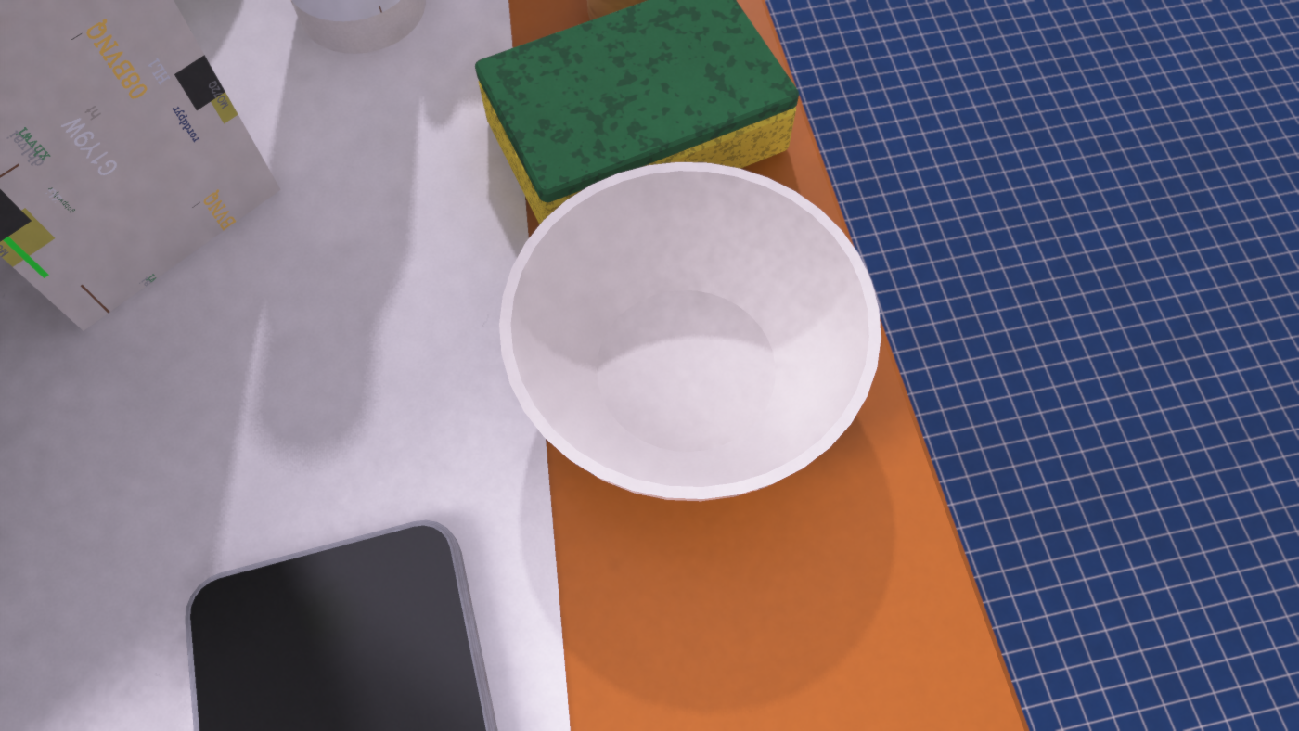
1. What is the depth value of the spot at (664, 190)?
approximately 28.6 centimeters
2. How far back from the lens is the spot at (250, 640)?
approximately 25.2 centimeters
3. If you measured straight from the bowl at (689, 330) to the sponge at (636, 96) with a ruler, what would you get?
approximately 7.3 centimeters
4. What distance separates the sponge at (636, 96) from the camera?
approximately 30.2 centimeters
5. Distance of the bowl at (689, 330) from the lens?
approximately 29.5 centimeters
6. How far away from the viewer does the spot at (573, 68) sit?
approximately 30.6 centimeters
7. does the camera sit more than 54 centimeters from the spot at (868, 370)
Answer yes or no.
no
